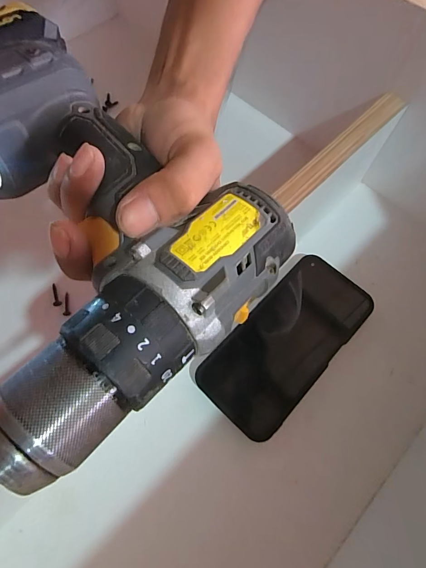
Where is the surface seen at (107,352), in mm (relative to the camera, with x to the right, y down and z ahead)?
(-38, 25, 121)

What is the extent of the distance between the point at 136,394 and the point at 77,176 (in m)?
0.109

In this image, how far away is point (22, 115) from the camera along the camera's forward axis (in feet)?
0.600

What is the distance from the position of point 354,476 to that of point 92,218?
0.896ft

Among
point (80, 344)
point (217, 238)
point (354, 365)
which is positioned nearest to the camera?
point (80, 344)

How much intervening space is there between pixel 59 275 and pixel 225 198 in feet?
0.749

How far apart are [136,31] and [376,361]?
0.704 meters

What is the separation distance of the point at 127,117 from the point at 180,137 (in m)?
0.058

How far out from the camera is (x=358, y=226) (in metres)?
0.360

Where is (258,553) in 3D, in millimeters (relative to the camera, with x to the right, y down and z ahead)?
(34, 199, 248)

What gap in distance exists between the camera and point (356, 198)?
37.5cm

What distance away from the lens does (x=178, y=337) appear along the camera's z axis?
0.135m

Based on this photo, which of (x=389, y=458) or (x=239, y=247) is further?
(x=389, y=458)

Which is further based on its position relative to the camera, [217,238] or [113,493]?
[113,493]

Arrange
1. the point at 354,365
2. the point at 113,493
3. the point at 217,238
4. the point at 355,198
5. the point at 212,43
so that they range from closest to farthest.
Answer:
the point at 217,238 < the point at 212,43 < the point at 113,493 < the point at 354,365 < the point at 355,198

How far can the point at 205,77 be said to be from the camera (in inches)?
8.19

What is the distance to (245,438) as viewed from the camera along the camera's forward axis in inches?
10.63

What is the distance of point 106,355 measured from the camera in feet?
0.398

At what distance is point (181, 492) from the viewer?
266mm

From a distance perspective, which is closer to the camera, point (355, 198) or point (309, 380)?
point (309, 380)

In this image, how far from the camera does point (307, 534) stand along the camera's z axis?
9.92 inches

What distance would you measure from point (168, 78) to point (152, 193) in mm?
112

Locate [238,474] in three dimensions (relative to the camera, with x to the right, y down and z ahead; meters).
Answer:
(0.020, 0.152, 0.269)
